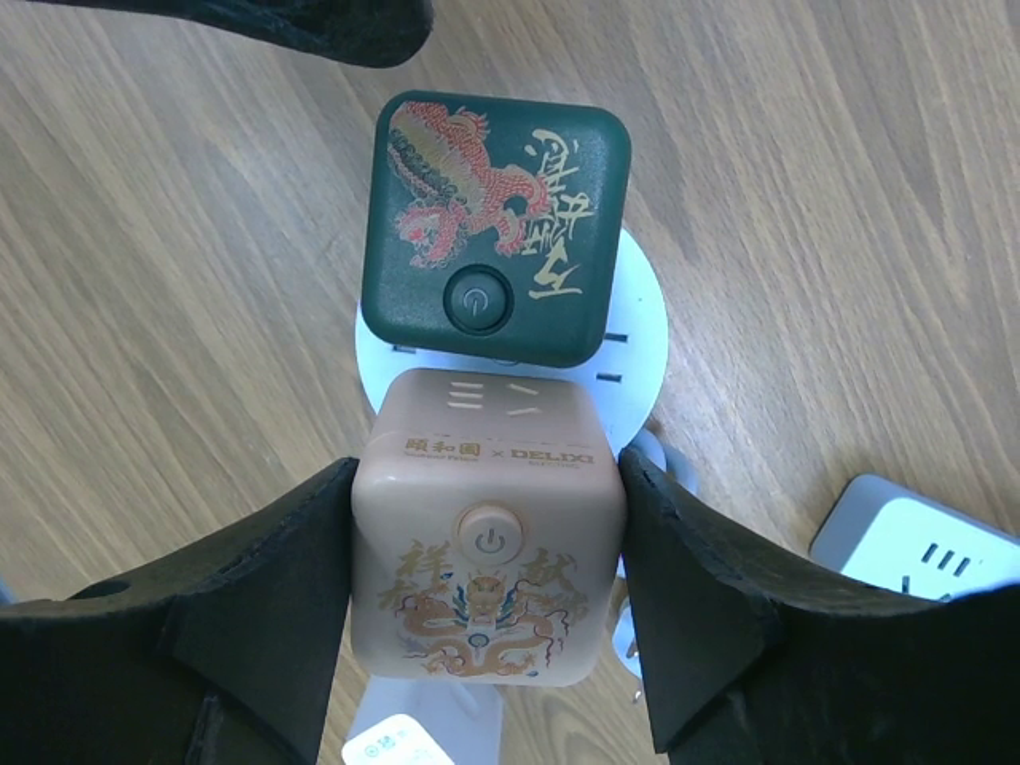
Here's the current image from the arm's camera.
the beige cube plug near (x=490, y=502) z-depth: 12 cm
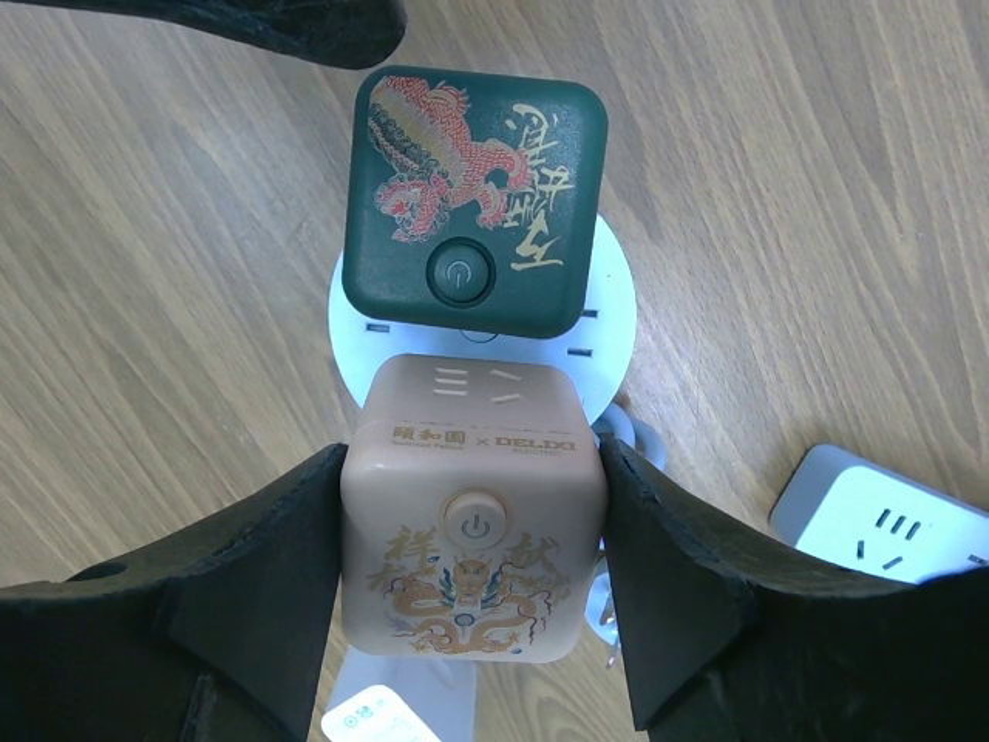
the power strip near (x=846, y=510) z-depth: 22 cm
